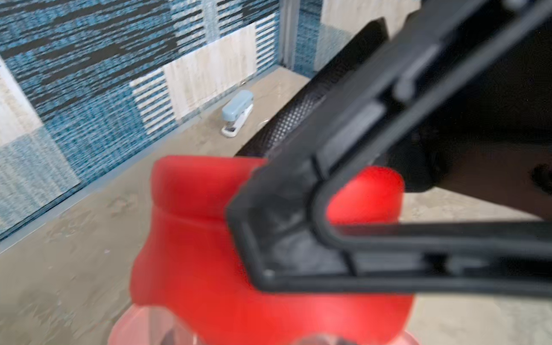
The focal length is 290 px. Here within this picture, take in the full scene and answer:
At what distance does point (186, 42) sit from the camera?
53.3 centimetres

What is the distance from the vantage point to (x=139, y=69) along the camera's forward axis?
482mm

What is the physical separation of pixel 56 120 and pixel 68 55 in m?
0.090

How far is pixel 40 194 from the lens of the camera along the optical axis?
1.415 feet

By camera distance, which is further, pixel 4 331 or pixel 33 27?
pixel 33 27

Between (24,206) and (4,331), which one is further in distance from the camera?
(24,206)

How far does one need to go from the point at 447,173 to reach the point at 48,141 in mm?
504

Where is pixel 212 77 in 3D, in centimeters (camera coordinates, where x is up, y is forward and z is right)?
(19.0, 62.0, -13.8)

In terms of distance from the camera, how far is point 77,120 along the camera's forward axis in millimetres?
433

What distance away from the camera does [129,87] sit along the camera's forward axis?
1.578 ft

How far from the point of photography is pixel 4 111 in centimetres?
35.5

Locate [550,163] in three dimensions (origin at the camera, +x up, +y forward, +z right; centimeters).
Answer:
(0.2, 7.7, 7.0)

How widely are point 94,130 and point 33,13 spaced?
0.551 feet

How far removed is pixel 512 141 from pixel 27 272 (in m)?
0.498

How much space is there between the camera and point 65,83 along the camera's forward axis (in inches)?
15.74

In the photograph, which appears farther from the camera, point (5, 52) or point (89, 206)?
point (89, 206)

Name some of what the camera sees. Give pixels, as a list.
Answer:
- jar (210,289)

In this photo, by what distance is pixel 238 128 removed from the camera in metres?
0.562
